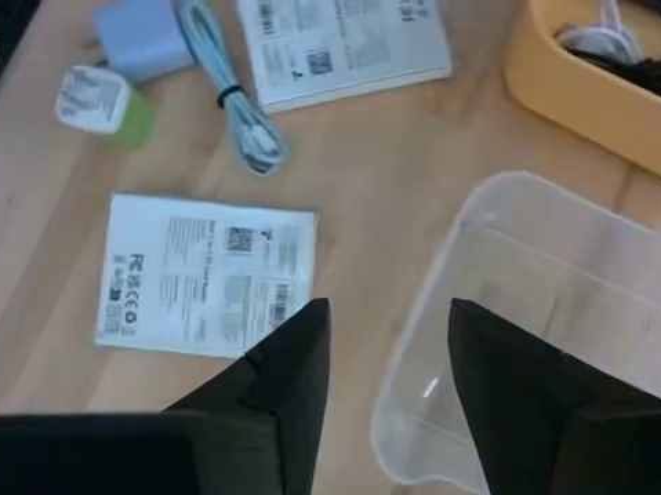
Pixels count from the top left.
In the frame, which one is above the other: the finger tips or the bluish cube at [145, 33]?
the bluish cube at [145, 33]
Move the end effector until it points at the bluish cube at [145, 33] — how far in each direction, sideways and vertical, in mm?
left 121mm and up 79mm
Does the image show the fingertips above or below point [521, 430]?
above
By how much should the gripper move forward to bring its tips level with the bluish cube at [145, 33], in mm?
164mm
